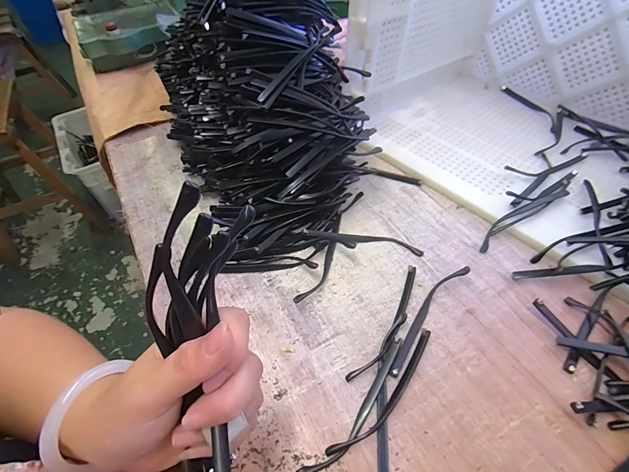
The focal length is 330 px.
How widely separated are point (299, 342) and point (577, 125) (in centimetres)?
52.9

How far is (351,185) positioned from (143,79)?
1.556ft

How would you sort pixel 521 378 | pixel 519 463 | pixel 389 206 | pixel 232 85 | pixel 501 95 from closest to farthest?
pixel 519 463 < pixel 521 378 < pixel 232 85 < pixel 389 206 < pixel 501 95

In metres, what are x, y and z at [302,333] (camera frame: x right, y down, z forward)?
(-0.012, 0.095, 0.325)

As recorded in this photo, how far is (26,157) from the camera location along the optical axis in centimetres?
117.1

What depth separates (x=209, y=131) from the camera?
0.445 metres

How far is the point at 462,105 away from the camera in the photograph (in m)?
0.555

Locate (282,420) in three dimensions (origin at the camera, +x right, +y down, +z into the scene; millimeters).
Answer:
(-27, 155, 278)

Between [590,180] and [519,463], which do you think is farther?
[590,180]

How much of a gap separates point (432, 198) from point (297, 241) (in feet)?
0.615

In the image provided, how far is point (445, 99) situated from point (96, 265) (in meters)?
1.358

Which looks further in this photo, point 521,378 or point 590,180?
point 590,180

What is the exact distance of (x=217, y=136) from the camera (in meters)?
0.441

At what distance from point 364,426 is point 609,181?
44.1 centimetres

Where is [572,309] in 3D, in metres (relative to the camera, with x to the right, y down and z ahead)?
(0.257, 0.073, 0.330)

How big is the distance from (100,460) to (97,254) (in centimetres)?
140.2

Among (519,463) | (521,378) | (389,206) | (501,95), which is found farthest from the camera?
(501,95)

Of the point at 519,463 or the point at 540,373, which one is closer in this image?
the point at 519,463

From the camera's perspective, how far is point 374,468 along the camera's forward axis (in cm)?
25.5

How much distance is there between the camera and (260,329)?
1.082ft

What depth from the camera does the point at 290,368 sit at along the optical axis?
30.5 cm

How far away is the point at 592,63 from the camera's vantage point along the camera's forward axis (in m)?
0.481

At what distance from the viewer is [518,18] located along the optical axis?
0.518 metres
